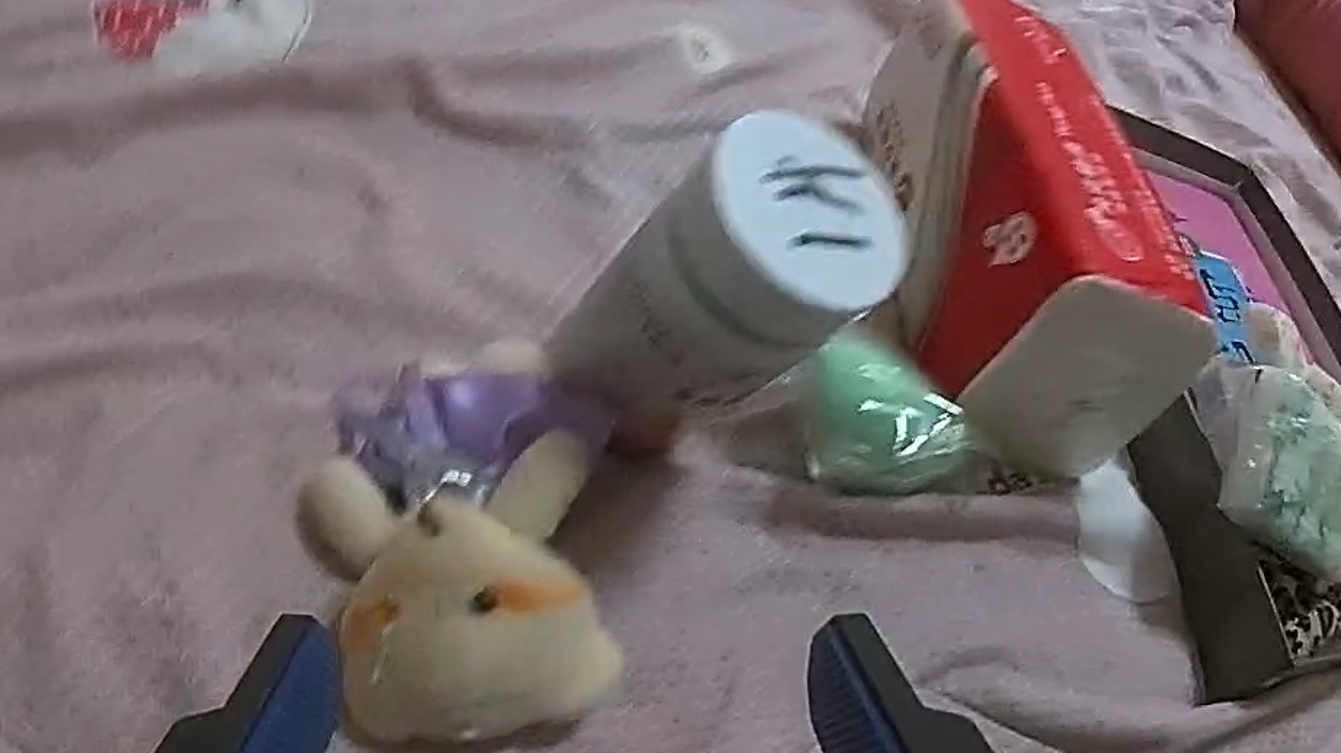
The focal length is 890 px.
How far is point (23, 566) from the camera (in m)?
0.18
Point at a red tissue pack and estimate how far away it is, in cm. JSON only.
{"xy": [1030, 247], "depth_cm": 23.2}
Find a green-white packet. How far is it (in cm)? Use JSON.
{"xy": [1299, 487], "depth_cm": 22.7}
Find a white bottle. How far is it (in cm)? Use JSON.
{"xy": [739, 276], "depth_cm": 17.0}
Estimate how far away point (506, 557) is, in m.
0.18
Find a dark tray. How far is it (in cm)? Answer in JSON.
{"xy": [1248, 611], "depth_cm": 23.6}
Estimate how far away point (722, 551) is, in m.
0.23
